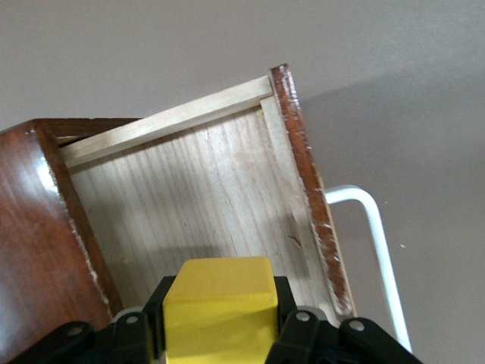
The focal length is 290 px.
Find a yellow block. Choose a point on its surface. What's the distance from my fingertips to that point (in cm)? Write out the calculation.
Where the fingertips would meet: at (225, 290), depth: about 16.4 cm
Yellow block: at (221, 299), depth: about 12.7 cm
Forward = object depth - fingertip depth = 12.7 - 16.4 = -3.7 cm
Right of the fingertips: about 0.1 cm
Down from the fingertips: about -0.9 cm
Total distance = sqrt(forward^2 + right^2 + down^2) = sqrt((-3.7)^2 + 0.1^2 + (-0.9)^2) = 3.8 cm
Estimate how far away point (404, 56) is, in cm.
29.6
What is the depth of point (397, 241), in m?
0.34
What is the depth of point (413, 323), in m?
0.35
